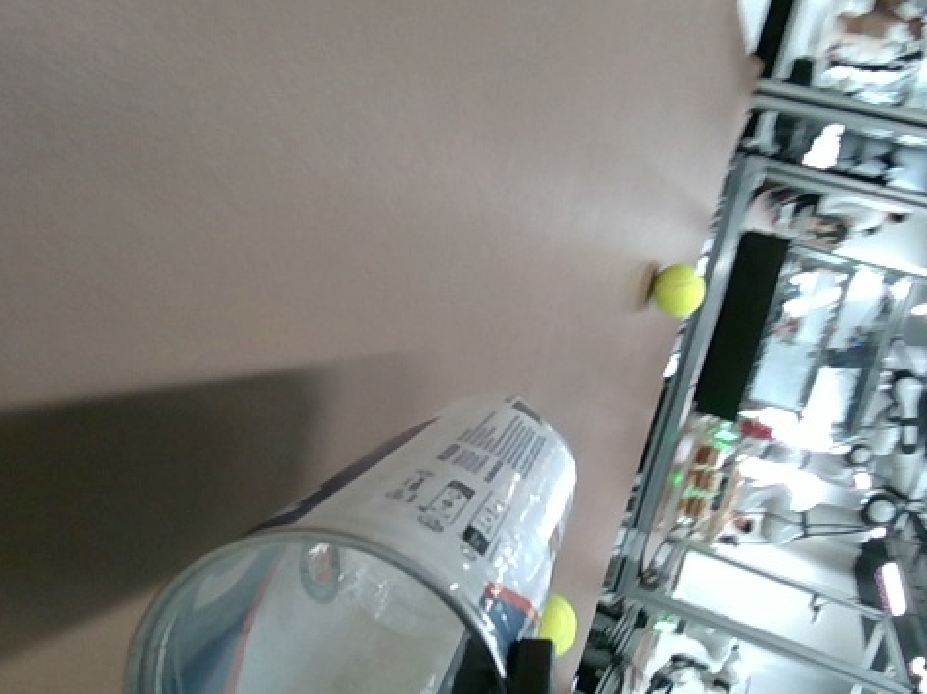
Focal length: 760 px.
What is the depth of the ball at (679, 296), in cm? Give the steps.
Real span: about 7.0 cm
Opposite edges: (679, 264), (679, 317)
Apparent span = 317 - 264 = 53 px
Distance = focal length * real span / apparent span = 760 * 7.0 / 53 = 100.4 cm
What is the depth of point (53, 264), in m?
0.195
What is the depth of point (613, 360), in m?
0.916
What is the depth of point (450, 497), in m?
0.200
